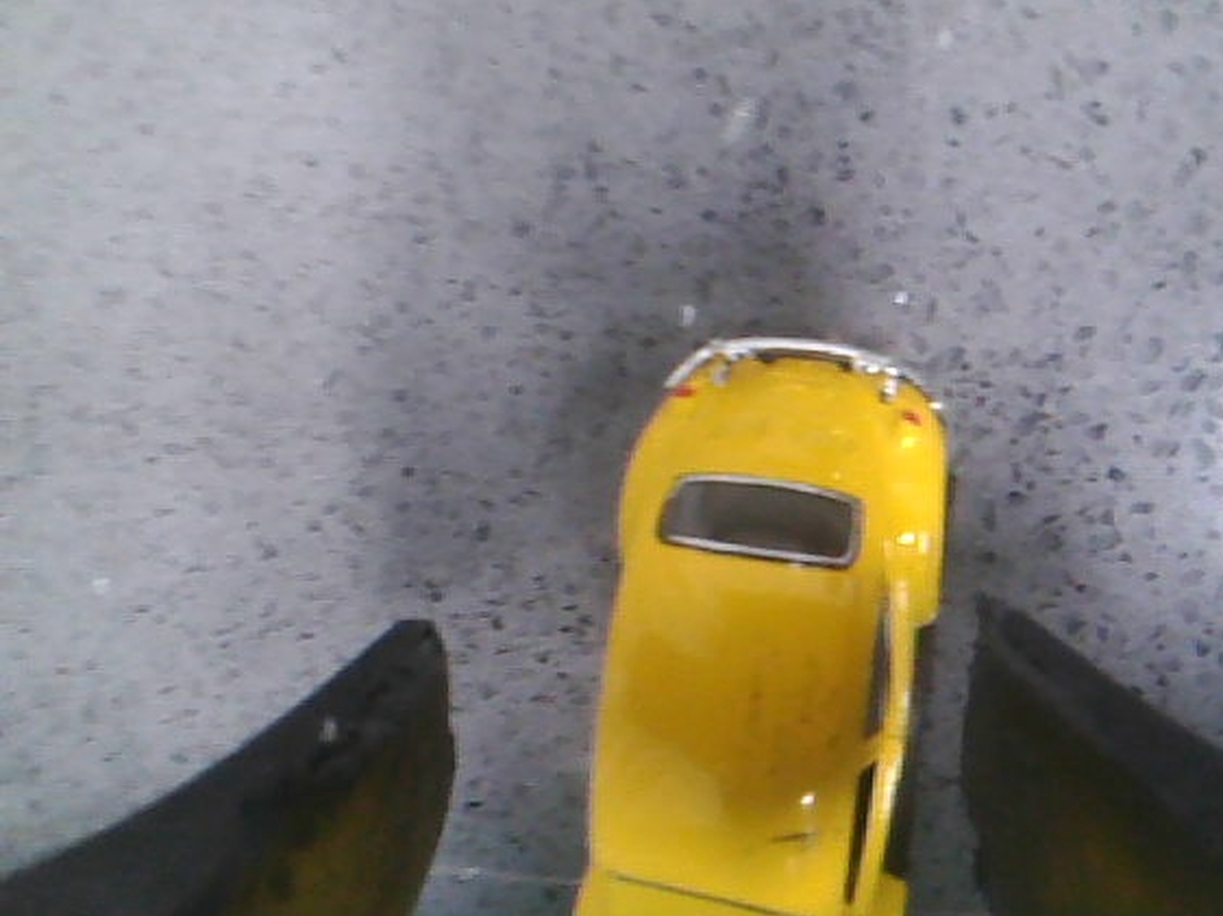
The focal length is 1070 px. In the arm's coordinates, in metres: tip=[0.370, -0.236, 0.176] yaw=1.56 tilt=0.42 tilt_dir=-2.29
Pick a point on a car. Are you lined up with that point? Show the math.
Car: at (786, 481)
Going straight down, the gripper lands at: (730, 701)
Offset right in the image ≈ 0.004 m
Offset up in the image ≈ 0.026 m
Image right, in the arm's axes = (cos(yaw), sin(yaw)) = (cos(1.56), sin(1.56)) = (0.011, 1.000)
Image up, in the arm's axes = (-sin(yaw), cos(yaw)) = (-1.000, 0.011)
Move = offset right * image right + offset up * image up = 0.004 * (0.011, 1.000) + 0.026 * (-1.000, 0.011) = (-0.026, 0.004) m
New position = tip + move = (0.370, -0.236) + (-0.026, 0.004) = (0.344, -0.232) m
Length of the move = sqrt((-0.026)^2 + 0.004^2) = 0.026 m
Lined up (within 0.02 m)? 0.026 >= 0.02, so no
